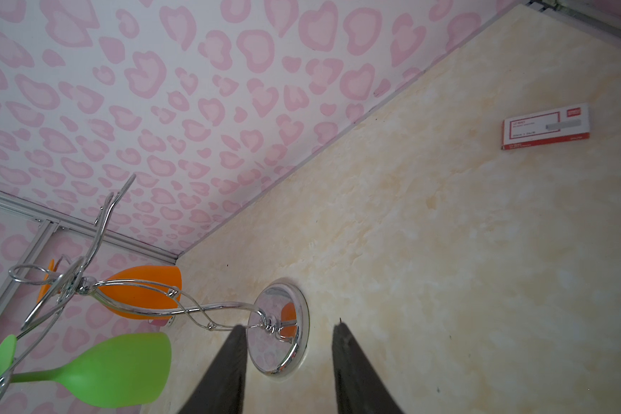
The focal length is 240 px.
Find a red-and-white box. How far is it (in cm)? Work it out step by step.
Location: (558, 125)
Edges: (542, 111), (547, 143)
Apparent size = √((547 − 542)² + (143 − 111)²) = 32 px
Physical size ≈ 4.0 cm
Depth = focal length × physical size / apparent size = 240 × 4.0 / 32 = 30.0 cm
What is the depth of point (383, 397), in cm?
6.1
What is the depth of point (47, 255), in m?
0.72
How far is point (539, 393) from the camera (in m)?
0.21
